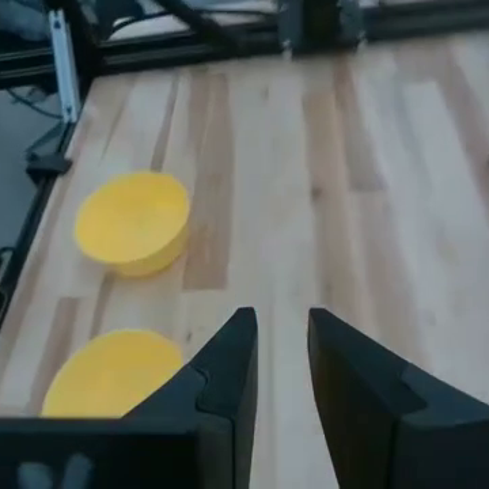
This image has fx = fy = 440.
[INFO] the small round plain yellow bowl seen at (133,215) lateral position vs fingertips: left 131 millimetres
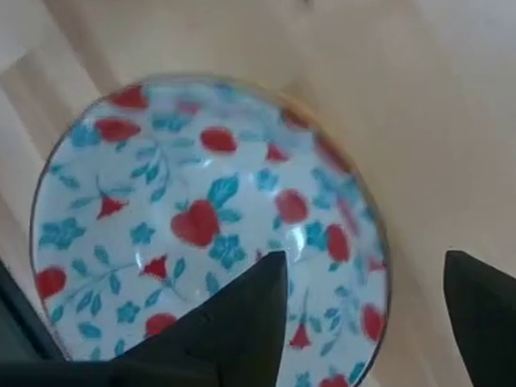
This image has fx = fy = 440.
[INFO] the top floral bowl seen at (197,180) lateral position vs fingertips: left 61 millimetres
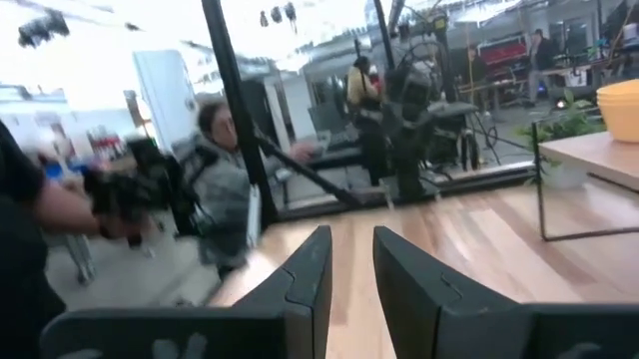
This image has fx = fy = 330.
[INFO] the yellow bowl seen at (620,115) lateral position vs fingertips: right 313 millimetres
